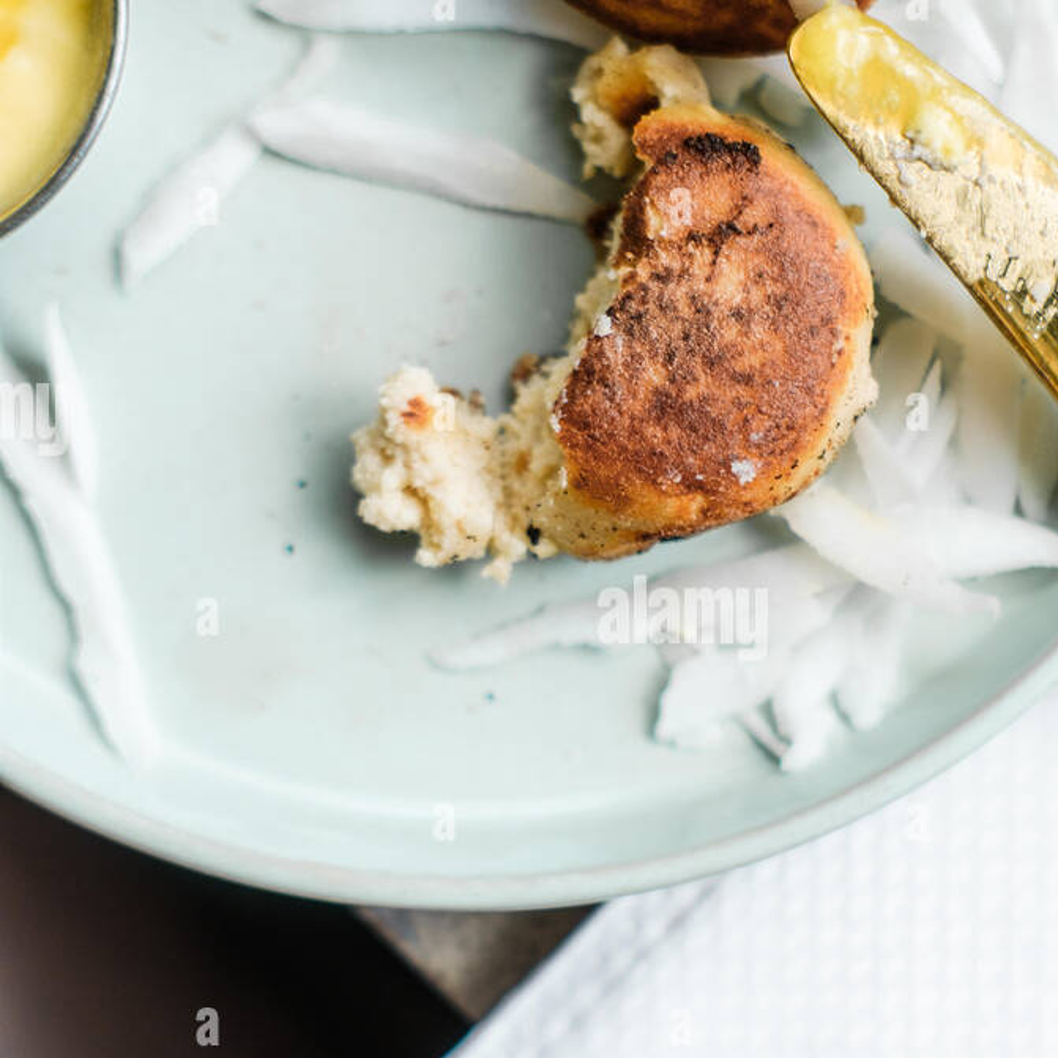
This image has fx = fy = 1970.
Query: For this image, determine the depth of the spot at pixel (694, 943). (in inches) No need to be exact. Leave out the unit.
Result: 12
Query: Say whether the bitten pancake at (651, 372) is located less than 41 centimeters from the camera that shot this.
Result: Yep.
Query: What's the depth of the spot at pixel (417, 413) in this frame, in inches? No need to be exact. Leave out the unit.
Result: 11
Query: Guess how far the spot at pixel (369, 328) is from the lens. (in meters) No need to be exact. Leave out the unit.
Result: 0.29
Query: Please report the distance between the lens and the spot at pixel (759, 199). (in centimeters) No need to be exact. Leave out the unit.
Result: 26
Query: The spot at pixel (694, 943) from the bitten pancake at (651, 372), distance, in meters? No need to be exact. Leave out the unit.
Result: 0.09
